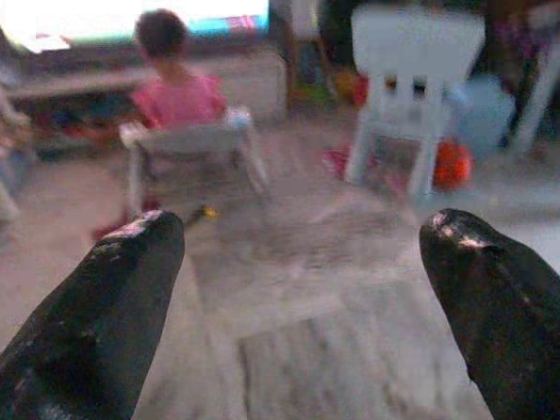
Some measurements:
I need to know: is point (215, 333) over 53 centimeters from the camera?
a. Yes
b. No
a.
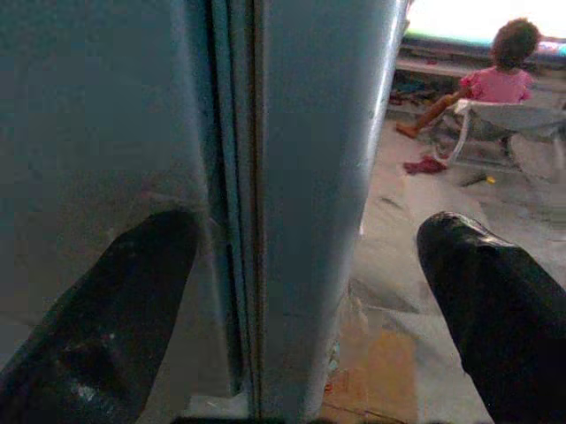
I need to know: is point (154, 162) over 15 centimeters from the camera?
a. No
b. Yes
a.
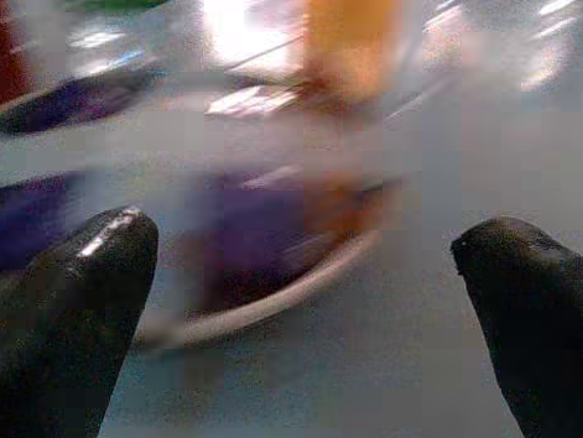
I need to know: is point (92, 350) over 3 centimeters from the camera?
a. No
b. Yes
b.
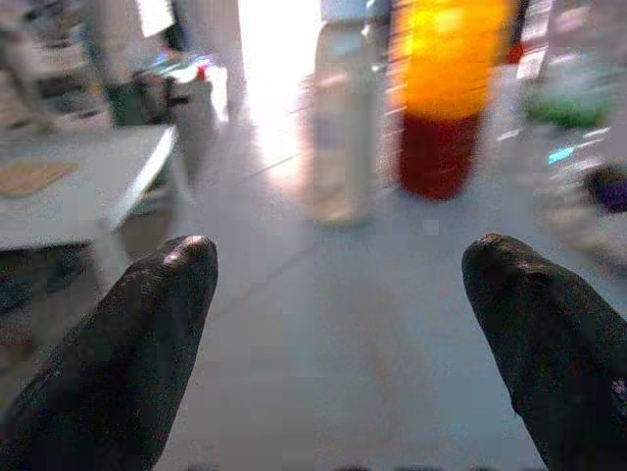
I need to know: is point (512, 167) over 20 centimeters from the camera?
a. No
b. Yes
b.
